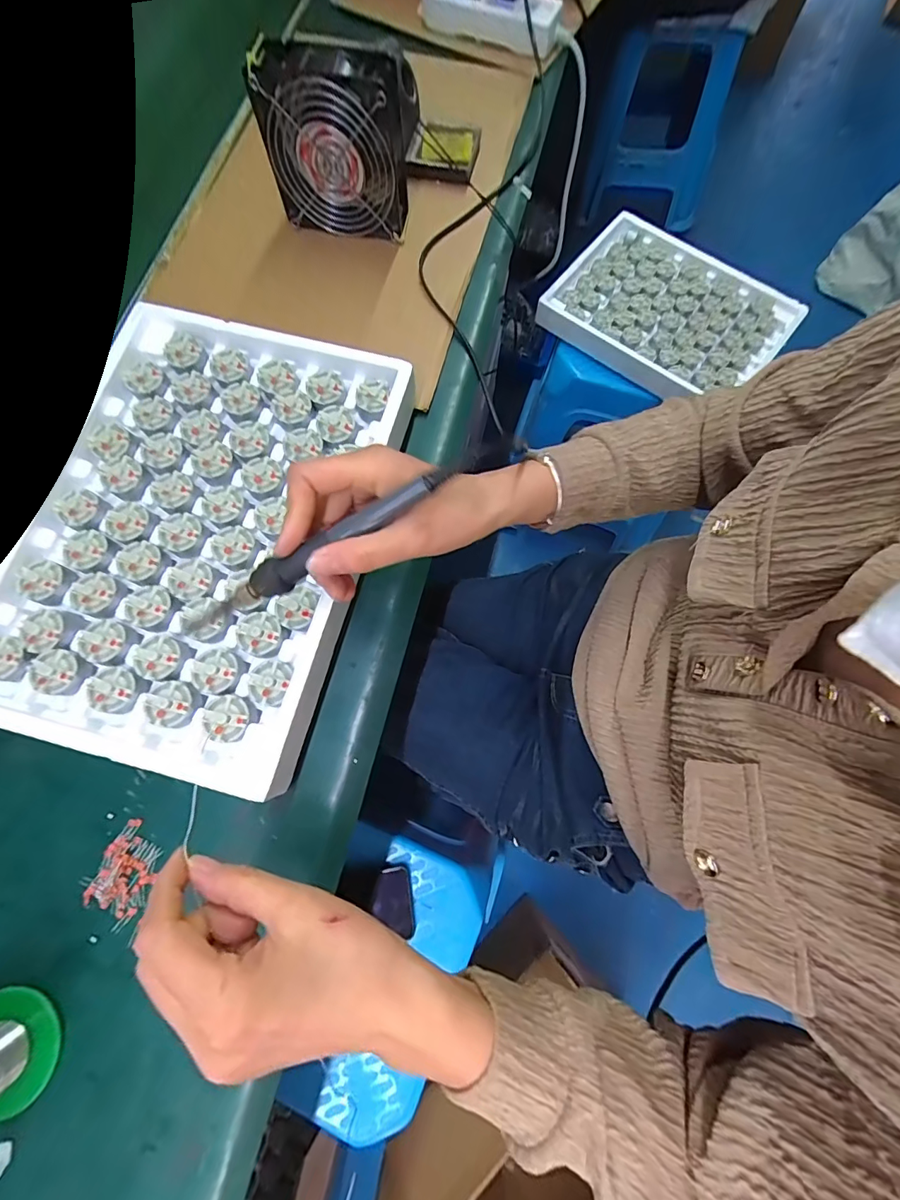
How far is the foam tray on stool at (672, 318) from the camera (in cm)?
72.2
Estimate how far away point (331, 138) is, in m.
0.380
